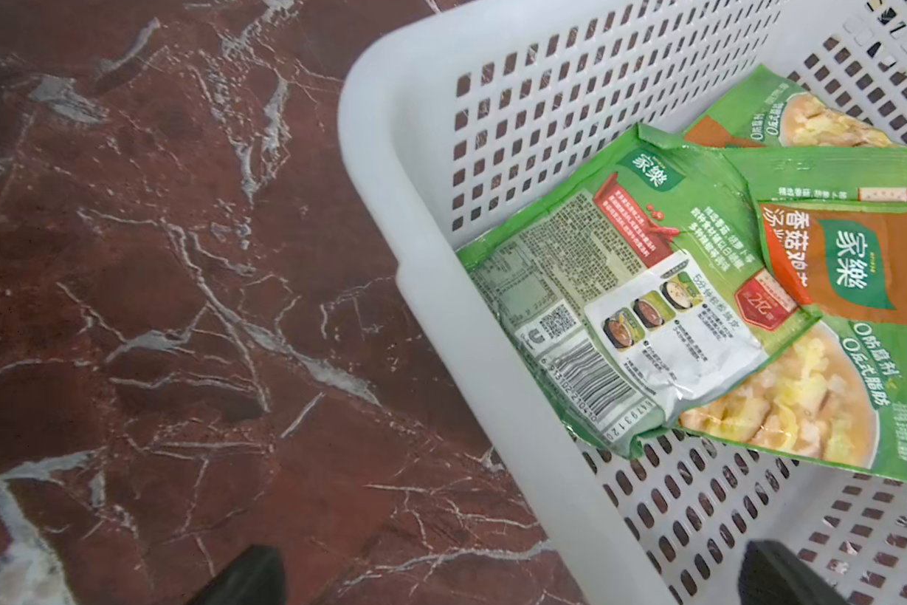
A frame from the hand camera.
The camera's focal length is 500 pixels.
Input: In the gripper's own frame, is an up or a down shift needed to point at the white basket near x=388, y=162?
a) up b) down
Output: a) up
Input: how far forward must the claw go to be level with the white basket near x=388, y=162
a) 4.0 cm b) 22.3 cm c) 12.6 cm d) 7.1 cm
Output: d) 7.1 cm
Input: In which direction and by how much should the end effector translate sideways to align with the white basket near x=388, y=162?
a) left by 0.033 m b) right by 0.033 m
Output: a) left by 0.033 m
